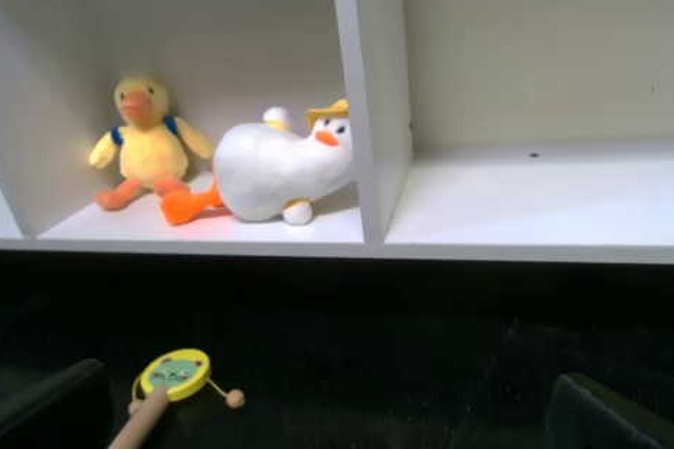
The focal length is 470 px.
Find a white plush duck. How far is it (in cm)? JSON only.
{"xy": [278, 169], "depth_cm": 34.8}
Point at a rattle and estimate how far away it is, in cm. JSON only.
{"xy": [173, 377], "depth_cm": 34.4}
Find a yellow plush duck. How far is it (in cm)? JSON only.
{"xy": [154, 160], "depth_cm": 45.8}
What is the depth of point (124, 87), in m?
0.450
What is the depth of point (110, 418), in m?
0.099
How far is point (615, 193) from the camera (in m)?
0.345
